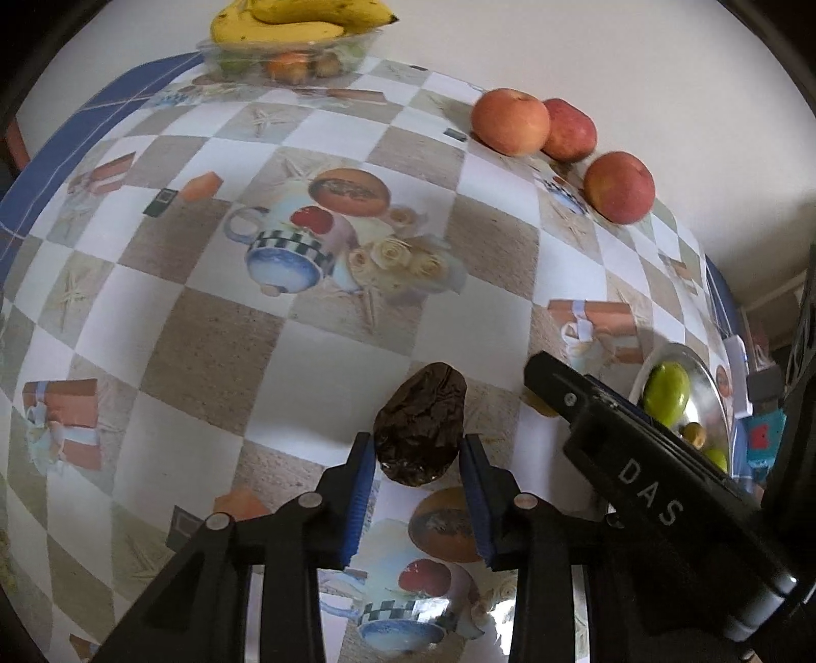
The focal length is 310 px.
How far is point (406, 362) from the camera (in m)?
0.15
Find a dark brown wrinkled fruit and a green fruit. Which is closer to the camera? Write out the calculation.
Dark brown wrinkled fruit: pixel (421, 427), depth ≈ 12.1 cm
Green fruit: pixel (667, 390), depth ≈ 16.5 cm
Comparison: 12.1 < 16.5
Closer to the camera: dark brown wrinkled fruit
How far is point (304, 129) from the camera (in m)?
0.18
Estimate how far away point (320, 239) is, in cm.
16.0
